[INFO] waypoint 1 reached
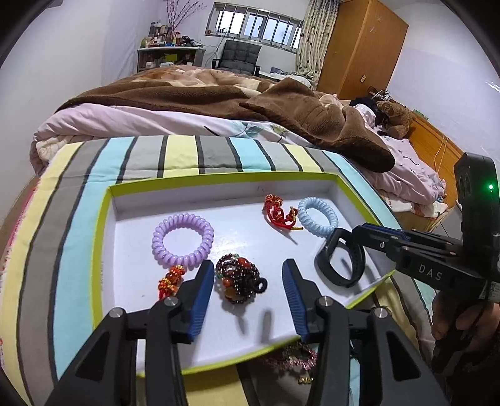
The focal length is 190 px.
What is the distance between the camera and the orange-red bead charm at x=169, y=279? Approx. 11.7 centimetres
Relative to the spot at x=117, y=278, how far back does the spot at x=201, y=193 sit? Approx. 6.5 centimetres
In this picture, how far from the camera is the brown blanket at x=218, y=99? Approx. 57.9 centimetres
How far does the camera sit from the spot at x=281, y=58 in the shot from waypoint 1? Approx. 183.0 centimetres
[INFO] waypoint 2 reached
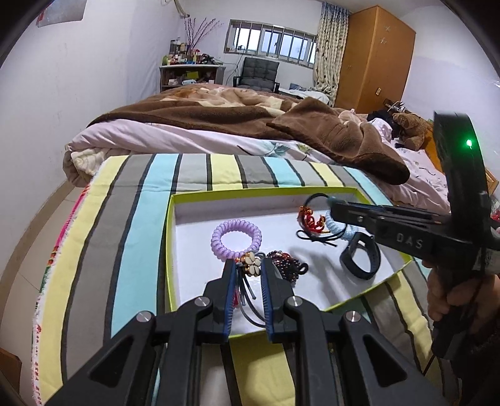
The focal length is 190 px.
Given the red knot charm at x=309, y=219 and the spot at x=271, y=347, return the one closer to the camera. The spot at x=271, y=347
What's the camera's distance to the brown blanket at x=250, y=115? Approx. 65.4 centimetres
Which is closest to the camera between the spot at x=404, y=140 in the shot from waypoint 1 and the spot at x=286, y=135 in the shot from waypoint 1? The spot at x=286, y=135 in the shot from waypoint 1
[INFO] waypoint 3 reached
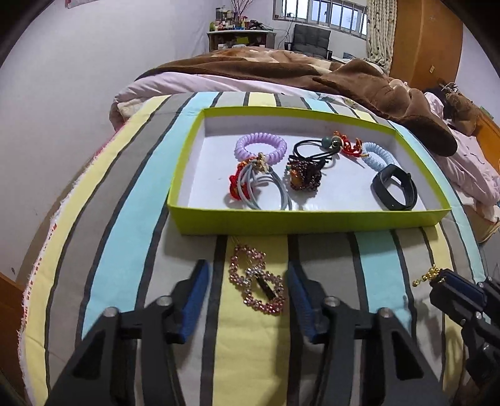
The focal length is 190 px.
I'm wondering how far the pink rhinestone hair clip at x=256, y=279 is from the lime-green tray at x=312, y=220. Approx. 5.3 centimetres
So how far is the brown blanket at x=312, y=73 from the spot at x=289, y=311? Approx. 78.5 centimetres
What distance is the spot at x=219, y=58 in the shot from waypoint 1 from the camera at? Approx. 177.7 centimetres
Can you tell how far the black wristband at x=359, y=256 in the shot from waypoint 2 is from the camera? Approx. 21.6 centimetres
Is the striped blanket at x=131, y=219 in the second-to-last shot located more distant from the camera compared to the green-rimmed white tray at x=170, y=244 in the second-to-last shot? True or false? True
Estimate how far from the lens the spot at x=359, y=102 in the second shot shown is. Approx. 146.5 centimetres
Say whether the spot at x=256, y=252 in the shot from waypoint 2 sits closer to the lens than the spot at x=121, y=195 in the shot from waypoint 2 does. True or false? True
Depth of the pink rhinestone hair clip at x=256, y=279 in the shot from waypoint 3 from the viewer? Approx. 12.0 centimetres
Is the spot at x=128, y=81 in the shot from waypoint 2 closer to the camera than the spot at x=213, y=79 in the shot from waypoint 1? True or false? False
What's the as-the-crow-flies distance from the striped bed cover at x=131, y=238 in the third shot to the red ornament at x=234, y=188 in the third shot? Approx. 9.3 centimetres
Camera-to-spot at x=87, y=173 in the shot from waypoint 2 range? Approx. 39.7 centimetres
